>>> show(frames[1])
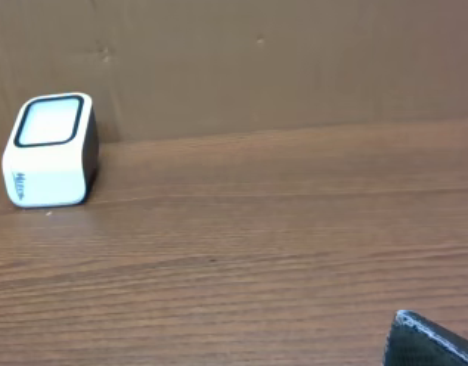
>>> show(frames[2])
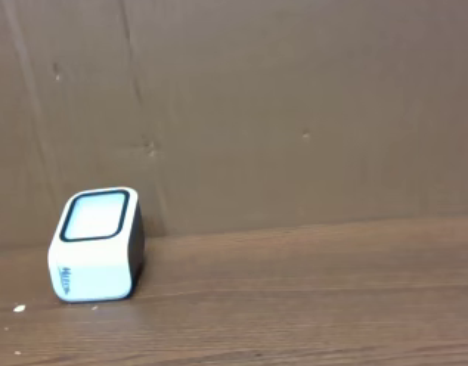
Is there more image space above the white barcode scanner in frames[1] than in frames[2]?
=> no
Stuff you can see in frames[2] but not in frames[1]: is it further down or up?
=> up
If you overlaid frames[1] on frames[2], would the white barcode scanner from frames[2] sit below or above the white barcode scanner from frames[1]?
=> below
